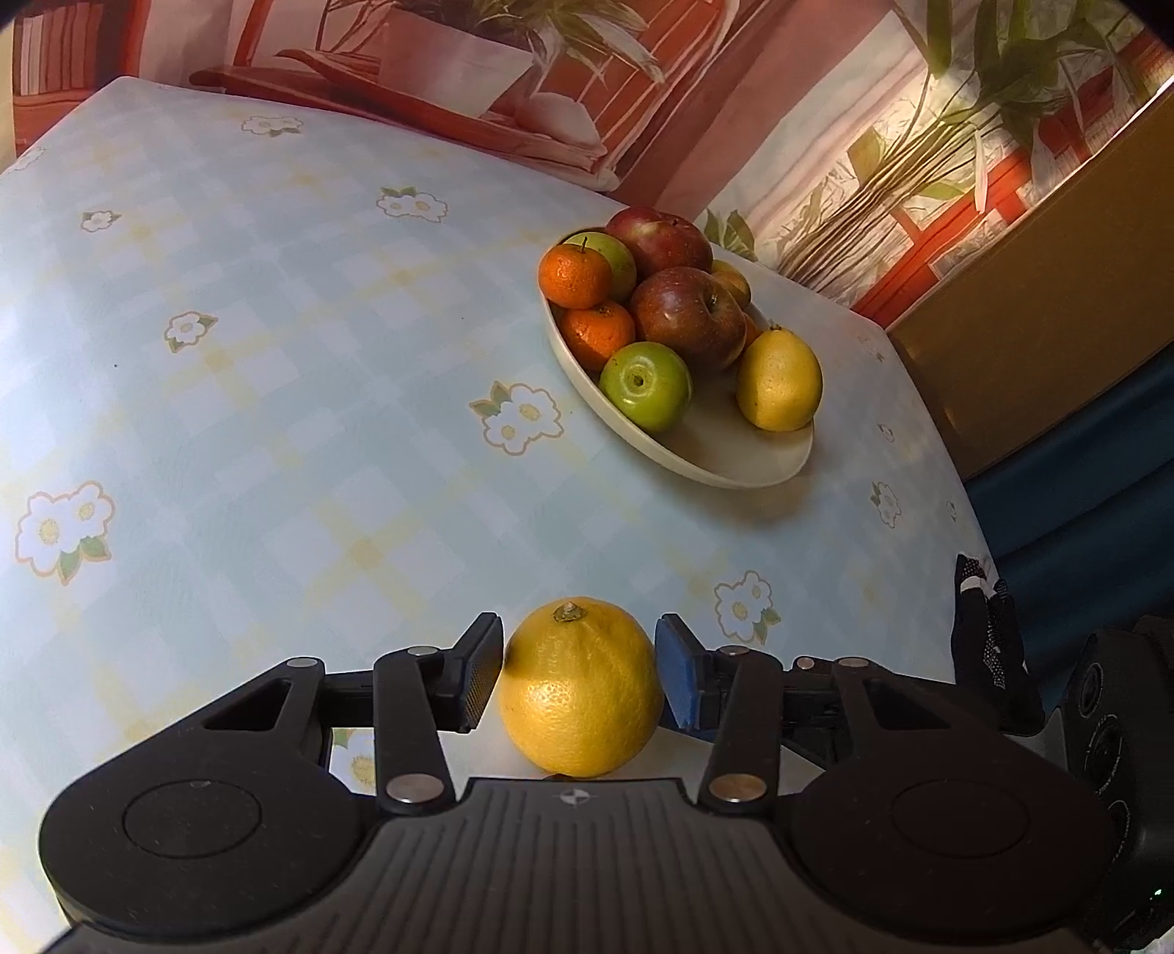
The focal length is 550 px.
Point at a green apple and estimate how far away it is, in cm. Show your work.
Position in the image: (646, 379)
Edge pixels: (617, 351), (682, 416)
Span in the image = √((682 − 617)² + (416 − 351)²) = 92 px
Real span ≈ 4.3 cm
Distance = focal length × real span / span in the image = 550 × 4.3 / 92 = 25.7 cm
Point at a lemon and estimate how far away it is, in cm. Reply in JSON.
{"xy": [780, 379], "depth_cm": 30.2}
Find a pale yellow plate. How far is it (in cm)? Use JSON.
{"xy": [715, 448], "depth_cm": 30.6}
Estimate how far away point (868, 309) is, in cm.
70.2
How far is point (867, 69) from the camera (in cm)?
37.5
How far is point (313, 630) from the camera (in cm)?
17.1
